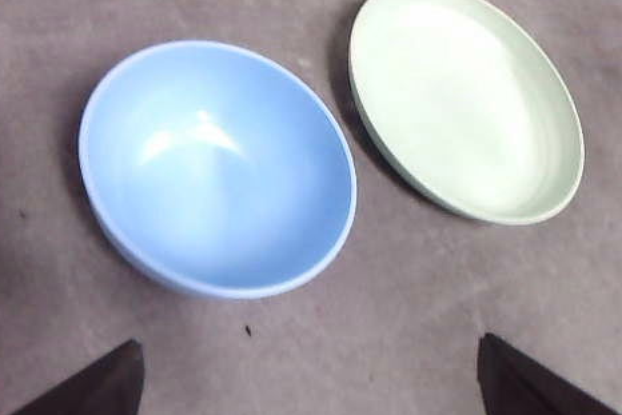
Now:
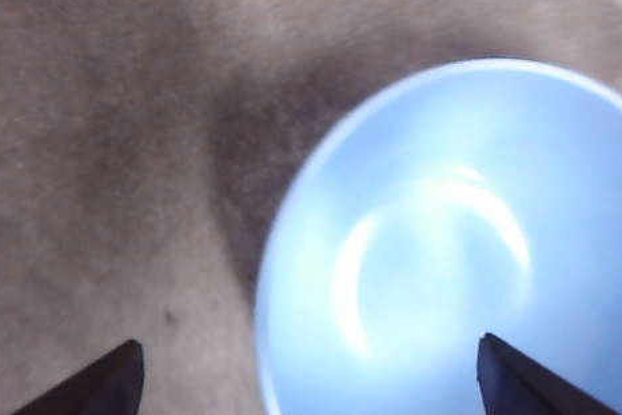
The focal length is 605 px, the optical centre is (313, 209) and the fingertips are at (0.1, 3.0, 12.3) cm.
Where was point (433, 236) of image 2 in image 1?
[191, 157]
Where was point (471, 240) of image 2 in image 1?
[216, 159]
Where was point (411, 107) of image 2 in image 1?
[165, 65]
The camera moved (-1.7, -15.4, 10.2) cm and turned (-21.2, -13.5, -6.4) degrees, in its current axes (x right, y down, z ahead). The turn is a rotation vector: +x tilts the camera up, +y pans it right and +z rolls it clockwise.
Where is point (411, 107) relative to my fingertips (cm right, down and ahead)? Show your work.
Match in image 1: (165, 65)
Lens distortion: small
With the camera's turn undone = (165, 65) rotated by (21.2, 13.5, 6.4) degrees = (332, -211)
Shift in y = -211 - 107 = -318 px
Pixels from centre = -211 - 209 = -420 px
Depth = (focal length * move down - pixels from centre * move ahead) / shift = (605 * (-15.4) - (-420) * 10.2) / (-318) = (-9317 - (-4284)) / (-318) = -5033 / (-318) = 15.8 cm
Right of the camera = (x - centre x) * depth / focal length = (411 - 313) * 15.8 / 605 = 2.6 cm
Down from the camera = (y - centre y) * depth / focal length = (107 - 209) * 15.8 / 605 = -2.7 cm
Offset = (right, down, depth) - fingertips = (2.6, -2.7, 15.8) - (0.1, 3.0, 12.3) = (2.5, -5.7, 3.5) cm
Between the fingers? no
